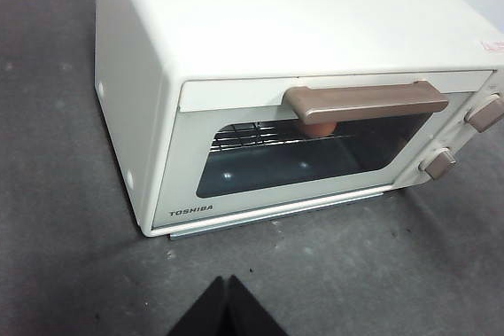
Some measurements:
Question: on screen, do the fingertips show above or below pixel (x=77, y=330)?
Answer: above

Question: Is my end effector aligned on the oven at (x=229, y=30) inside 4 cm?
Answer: no

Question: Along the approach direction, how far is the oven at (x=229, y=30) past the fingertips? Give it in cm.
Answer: 17.7 cm

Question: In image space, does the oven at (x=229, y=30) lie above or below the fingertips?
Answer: above

